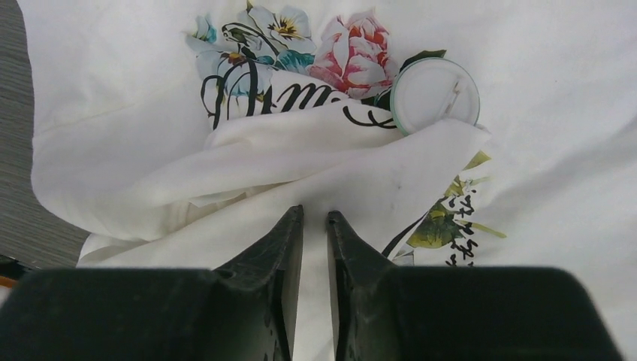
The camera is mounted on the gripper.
distance camera to the point at <106, 242>	0.195 meters
measured depth of the point at <389, 150>	0.142 meters
lens-to-point at <472, 19> distance	0.174 meters
